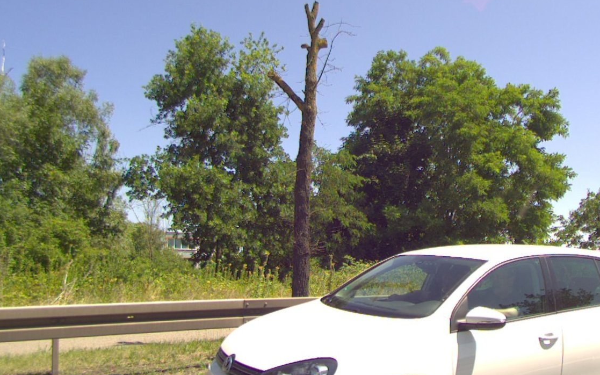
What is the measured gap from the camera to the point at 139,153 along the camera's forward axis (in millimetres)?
19134

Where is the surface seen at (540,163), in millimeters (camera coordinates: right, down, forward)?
(10691, -1054, 22993)

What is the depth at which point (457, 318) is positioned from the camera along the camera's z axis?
143 inches

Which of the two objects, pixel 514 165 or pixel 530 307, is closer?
pixel 530 307

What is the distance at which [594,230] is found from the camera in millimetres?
28727

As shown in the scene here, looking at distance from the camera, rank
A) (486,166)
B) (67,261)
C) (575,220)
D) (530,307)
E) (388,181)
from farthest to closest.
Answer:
(575,220)
(388,181)
(486,166)
(67,261)
(530,307)

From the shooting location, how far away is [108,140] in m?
27.3

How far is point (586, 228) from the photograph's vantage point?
1307 inches

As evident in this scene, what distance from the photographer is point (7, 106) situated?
23.8 metres

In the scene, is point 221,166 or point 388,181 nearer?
point 221,166

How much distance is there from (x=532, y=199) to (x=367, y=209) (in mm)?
7661

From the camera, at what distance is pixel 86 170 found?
27.6m

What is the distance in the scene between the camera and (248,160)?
69.1ft

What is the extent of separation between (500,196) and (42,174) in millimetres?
18446

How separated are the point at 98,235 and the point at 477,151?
17180mm

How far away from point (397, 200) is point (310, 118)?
1770cm

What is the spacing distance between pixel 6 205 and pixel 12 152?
7.43 ft

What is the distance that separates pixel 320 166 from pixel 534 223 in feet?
32.4

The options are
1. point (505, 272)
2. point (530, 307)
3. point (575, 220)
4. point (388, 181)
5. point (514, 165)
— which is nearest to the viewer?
point (530, 307)

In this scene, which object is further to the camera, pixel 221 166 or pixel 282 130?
pixel 282 130

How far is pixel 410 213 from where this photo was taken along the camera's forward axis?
2279 cm

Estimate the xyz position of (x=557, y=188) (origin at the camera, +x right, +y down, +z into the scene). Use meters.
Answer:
(12.76, 0.04, 25.51)

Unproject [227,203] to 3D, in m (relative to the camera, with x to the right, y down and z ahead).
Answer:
(-2.61, 0.60, 19.61)
